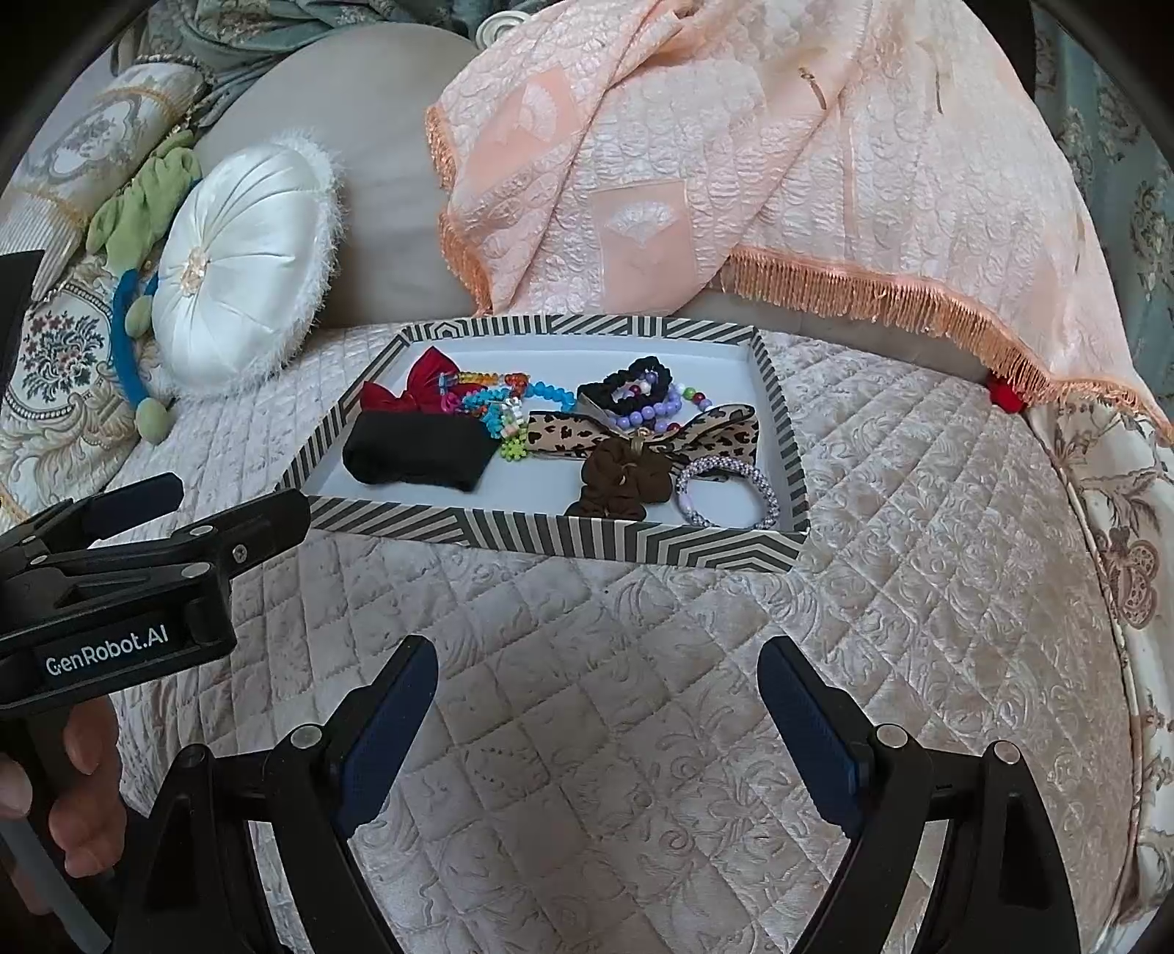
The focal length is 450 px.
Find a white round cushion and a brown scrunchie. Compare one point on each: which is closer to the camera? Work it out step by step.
White round cushion: at (246, 263), depth ≈ 35.3 cm
Brown scrunchie: at (621, 478), depth ≈ 24.8 cm
Depths: 24.8 < 35.3
Closer to the camera: brown scrunchie
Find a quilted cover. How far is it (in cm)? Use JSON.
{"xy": [601, 789], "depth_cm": 16.7}
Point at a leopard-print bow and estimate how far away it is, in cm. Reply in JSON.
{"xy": [727, 428], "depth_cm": 25.6}
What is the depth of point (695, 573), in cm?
23.9
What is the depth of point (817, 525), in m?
0.254
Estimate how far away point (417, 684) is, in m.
0.097
